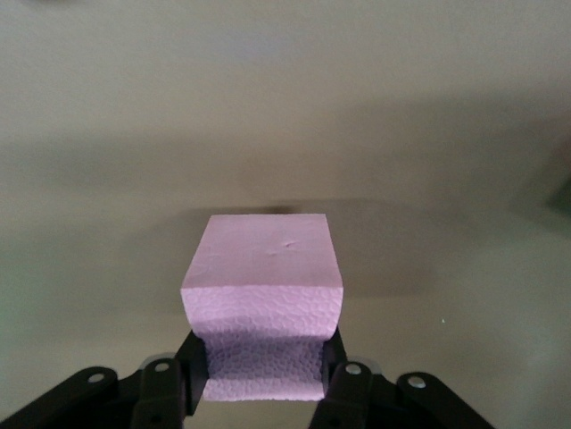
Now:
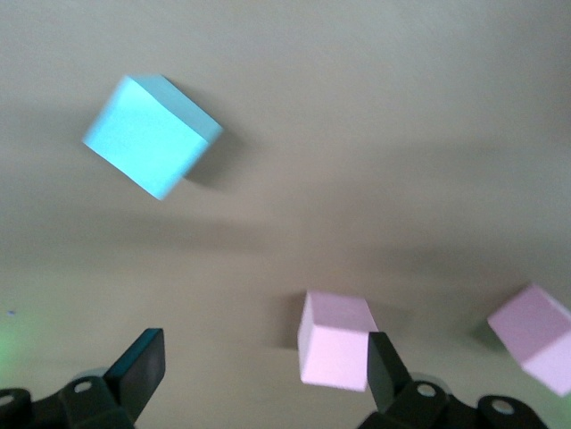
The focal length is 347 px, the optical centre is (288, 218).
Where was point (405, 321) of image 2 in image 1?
[444, 207]
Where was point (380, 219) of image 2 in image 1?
[372, 15]
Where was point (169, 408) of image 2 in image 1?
hidden
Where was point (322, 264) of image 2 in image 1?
[290, 128]
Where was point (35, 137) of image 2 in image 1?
out of view
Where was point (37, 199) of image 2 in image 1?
out of view
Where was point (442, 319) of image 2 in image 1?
[505, 193]
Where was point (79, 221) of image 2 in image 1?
out of view
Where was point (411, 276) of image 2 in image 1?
[444, 122]
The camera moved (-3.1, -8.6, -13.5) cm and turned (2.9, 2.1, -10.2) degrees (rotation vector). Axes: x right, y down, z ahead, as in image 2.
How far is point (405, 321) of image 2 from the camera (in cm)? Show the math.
Same point in image 1: (444, 207)
Lens distortion: small
Without the rotation = (444, 207) rotated by (-2.9, -2.1, 10.2) degrees = (427, 251)
Disparity in y = 251 − 321 = -70 px
Pixels from centre = 251 − 218 = 33 px
Depth = (focal length × move down − pixels from centre × move ahead) ÷ disparity = (347 × (-8.6) − 33 × (-13.5)) ÷ (-70) = (-2984.2 − (-445.5)) ÷ (-70) = -2538.7 ÷ (-70) = 36.3 cm
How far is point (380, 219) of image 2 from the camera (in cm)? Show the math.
Same point in image 1: (372, 15)
Lens distortion: small
Without the rotation = (372, 15) rotated by (-2.9, -2.1, 10.2) degrees = (388, 56)
Disparity in y = 56 − 219 = -163 px
Pixels from centre = 56 − 218 = -162 px
Depth = (focal length × move down − pixels from centre × move ahead) ÷ disparity = (347 × (-8.6) − (-162) × (-13.5)) ÷ (-163) = (-2984.2 − 2187) ÷ (-163) = -5171.2 ÷ (-163) = 31.7 cm
